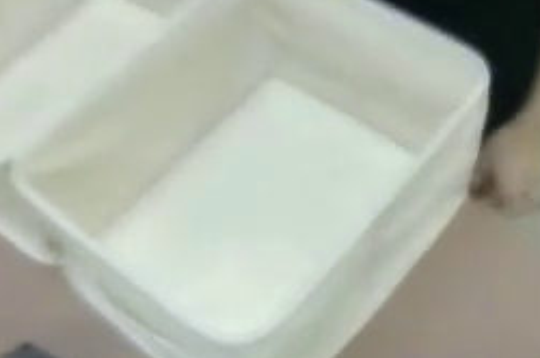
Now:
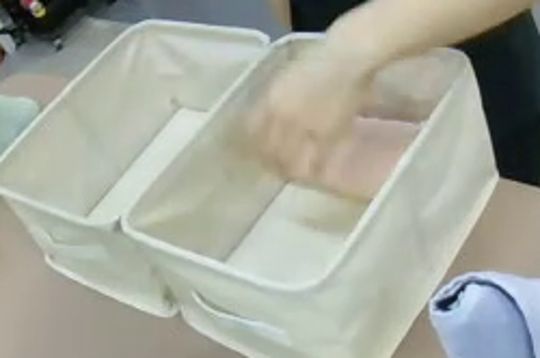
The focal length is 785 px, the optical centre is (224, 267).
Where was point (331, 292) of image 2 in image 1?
[266, 347]
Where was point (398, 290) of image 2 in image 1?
[332, 323]
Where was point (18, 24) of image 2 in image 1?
out of view
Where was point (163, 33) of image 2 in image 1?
out of view
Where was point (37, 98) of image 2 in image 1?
out of view
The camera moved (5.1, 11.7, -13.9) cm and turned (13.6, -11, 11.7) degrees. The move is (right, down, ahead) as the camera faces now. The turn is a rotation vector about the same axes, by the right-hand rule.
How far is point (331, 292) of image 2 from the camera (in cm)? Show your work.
Same point in image 1: (266, 347)
Lens distortion: small
Without the rotation = (266, 347) rotated by (-13.6, 11, -11.7) degrees = (464, 521)
Parallax in y = 521 − 292 = 229 px
Pixels from centre = 521 − 267 = 254 px
Depth = (focal length × move down − pixels from centre × move ahead) / parallax = (785 × 11.7 − 254 × (-13.9)) / 229 = (9184.5 − (-3530.6)) / 229 = 12715.1 / 229 = 55.5 cm
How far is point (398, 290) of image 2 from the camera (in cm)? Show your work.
Same point in image 1: (332, 323)
Lens distortion: small
Without the rotation = (332, 323) rotated by (-13.6, 11, -11.7) degrees = (530, 482)
Parallax in y = 482 − 290 = 192 px
Pixels from centre = 482 − 267 = 215 px
Depth = (focal length × move down − pixels from centre × move ahead) / parallax = (785 × 11.7 − 215 × (-13.9)) / 192 = (9184.5 − (-2988.5)) / 192 = 12173 / 192 = 63.4 cm
